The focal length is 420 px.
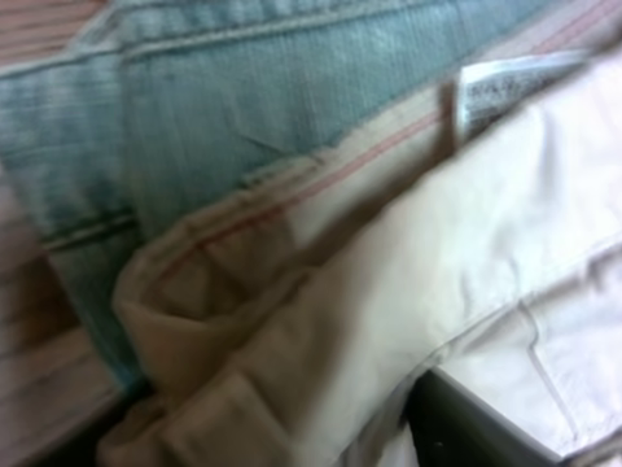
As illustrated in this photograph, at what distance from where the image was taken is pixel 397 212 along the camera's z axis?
0.094 meters

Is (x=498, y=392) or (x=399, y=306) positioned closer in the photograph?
(x=399, y=306)

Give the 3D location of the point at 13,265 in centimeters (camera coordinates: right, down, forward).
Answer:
(-7.8, 0.8, 10.6)

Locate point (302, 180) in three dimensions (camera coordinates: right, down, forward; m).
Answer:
(-0.002, -0.012, 0.094)

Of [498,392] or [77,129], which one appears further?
[498,392]

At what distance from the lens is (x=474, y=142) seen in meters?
0.101

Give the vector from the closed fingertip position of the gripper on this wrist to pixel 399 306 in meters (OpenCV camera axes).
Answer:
(0.023, -0.019, -0.003)

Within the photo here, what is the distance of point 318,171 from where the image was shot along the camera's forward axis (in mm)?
94

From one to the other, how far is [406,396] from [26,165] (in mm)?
96

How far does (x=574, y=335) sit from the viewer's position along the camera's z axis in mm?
124

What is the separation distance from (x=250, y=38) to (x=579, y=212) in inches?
3.82

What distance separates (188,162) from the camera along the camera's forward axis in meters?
0.090

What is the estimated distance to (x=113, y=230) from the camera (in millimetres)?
96

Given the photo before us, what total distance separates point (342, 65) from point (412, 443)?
82 millimetres

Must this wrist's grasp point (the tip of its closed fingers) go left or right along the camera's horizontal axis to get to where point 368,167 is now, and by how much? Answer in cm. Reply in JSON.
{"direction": "right", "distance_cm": 1.7}

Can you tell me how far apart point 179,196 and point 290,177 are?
25 mm

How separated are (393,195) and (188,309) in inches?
2.07

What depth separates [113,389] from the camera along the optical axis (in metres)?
0.119

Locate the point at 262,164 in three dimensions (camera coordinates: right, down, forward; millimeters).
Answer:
(-11, -16, 94)

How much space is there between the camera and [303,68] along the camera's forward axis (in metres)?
0.092

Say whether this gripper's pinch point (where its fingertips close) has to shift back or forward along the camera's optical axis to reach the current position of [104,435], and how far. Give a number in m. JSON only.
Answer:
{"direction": "back", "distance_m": 0.035}

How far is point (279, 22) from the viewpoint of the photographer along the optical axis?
0.089 m

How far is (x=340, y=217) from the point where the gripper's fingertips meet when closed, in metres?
0.040

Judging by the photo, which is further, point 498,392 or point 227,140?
point 498,392
